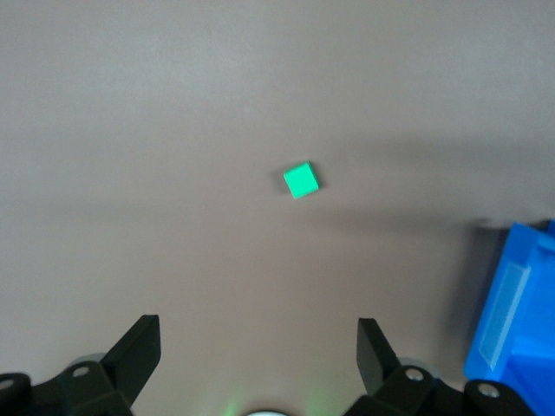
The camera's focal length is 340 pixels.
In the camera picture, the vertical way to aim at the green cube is up.
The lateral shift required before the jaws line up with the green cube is 1.5 inches right.
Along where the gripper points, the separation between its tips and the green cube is 11.4 inches.
